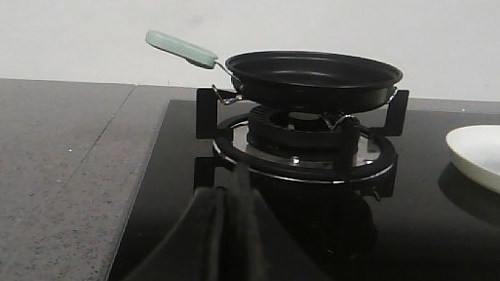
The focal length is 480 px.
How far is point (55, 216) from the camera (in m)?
0.342
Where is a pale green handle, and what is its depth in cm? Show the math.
Location: (197, 56)
Opposite edges: (147, 36), (216, 63)
Size in the image = sqrt((216 - 147)^2 + (63 - 36)^2) = 74 px
Real size ≈ 6.4 cm
Distance = focal length * real size / size in the image = 480 * 6.4 / 74 = 41.5 cm
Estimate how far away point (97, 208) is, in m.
0.356
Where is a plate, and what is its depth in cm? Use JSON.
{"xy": [480, 146], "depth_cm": 50.0}
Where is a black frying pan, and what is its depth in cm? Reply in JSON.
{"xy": [326, 88], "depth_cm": 38.9}
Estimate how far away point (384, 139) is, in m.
0.498
